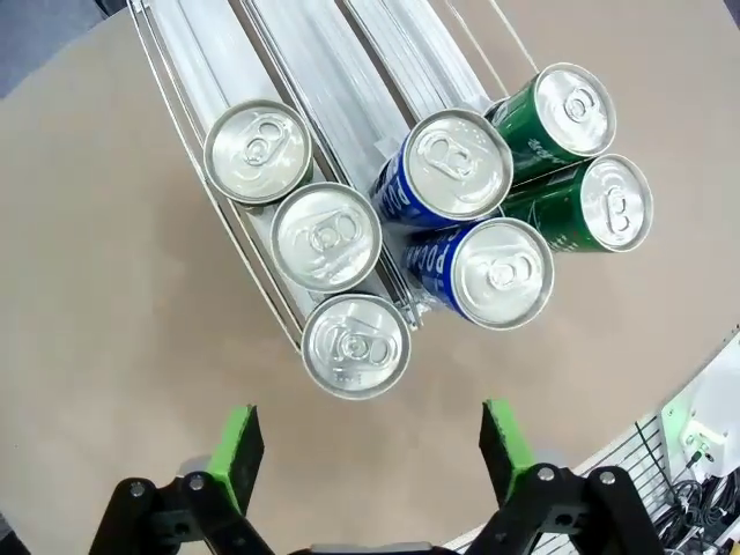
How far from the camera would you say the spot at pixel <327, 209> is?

The spot at pixel <327, 209> appears at a camera distance of 0.187 metres.

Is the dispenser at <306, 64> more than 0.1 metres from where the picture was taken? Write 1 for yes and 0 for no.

1

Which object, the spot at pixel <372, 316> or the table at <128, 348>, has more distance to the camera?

Of the spot at pixel <372, 316> and the table at <128, 348>, the camera is farther from the table at <128, 348>.

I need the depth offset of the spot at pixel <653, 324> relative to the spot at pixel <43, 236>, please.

The difference in camera distance, the spot at pixel <653, 324> minus the spot at pixel <43, 236>, is 0.081 metres.

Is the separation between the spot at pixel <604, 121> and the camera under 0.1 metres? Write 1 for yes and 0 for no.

0

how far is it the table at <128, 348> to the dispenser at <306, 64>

The dispenser at <306, 64> lies at a distance from the table at <128, 348> of about 0.270 metres.

